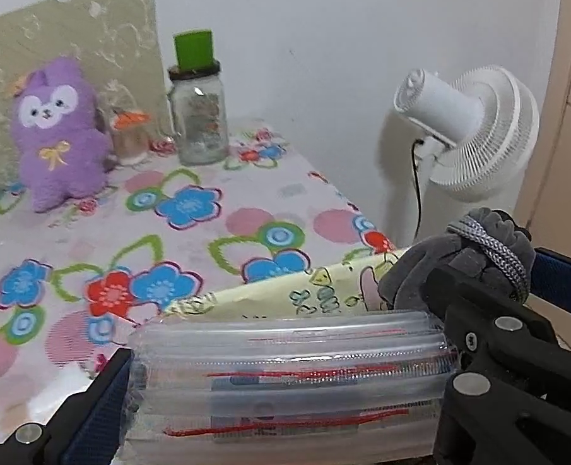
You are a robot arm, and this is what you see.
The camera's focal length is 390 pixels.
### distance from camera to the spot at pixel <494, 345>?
2.9 inches

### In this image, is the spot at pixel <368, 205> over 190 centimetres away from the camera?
no

